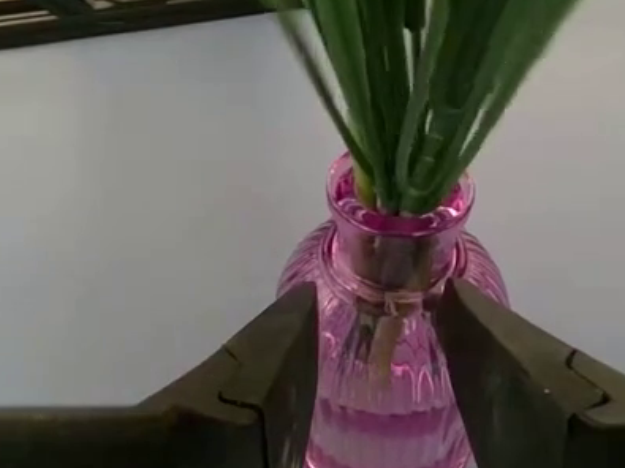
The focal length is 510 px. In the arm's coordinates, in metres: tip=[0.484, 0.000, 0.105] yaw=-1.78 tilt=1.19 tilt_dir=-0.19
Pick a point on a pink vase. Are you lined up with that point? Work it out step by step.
Pink vase: pixel (385, 391)
Where the gripper would land if lowered straight down: (383, 304)
Offset right in the image: about 0.000 m
Offset up in the image: about -0.005 m
Image right, in the arm's axes = (cos(yaw), sin(yaw)) = (cos(-1.78), sin(-1.78)) = (-0.208, -0.978)
Image up, in the arm's axes = (-sin(yaw), cos(yaw)) = (0.978, -0.208)
Move = offset right * image right + offset up * image up = 0.000 * (-0.208, -0.978) + (-0.005) * (0.978, -0.208) = (-0.005, 0.001) m
New position = tip + move = (0.484, 0.000) + (-0.005, 0.001) = (0.479, 0.001) m
Length of the move = sqrt((-0.005)^2 + 0.001^2) = 0.005 m
Lined up (within 0.02 m)? 0.005 < 0.02, so yes
